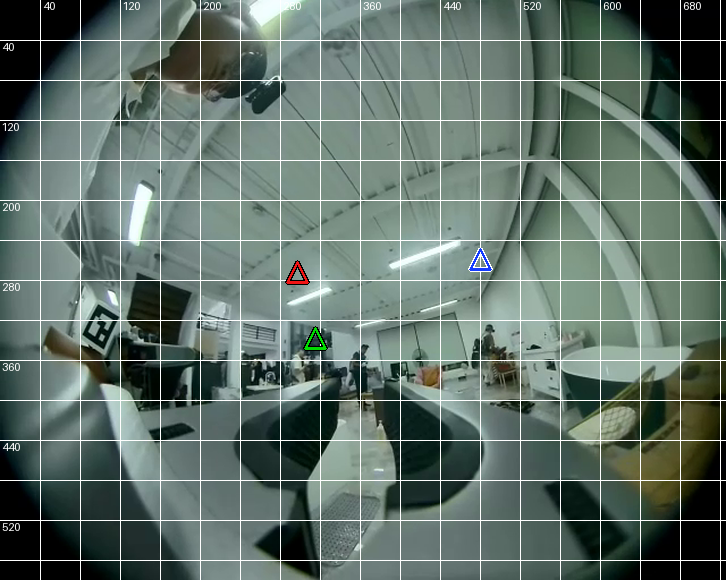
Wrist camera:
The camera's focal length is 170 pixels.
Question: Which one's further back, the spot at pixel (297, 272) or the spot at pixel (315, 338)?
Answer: The spot at pixel (315, 338)

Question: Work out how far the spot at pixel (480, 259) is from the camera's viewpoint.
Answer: 11.8 feet

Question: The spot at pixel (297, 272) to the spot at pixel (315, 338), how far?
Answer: 8.4 feet

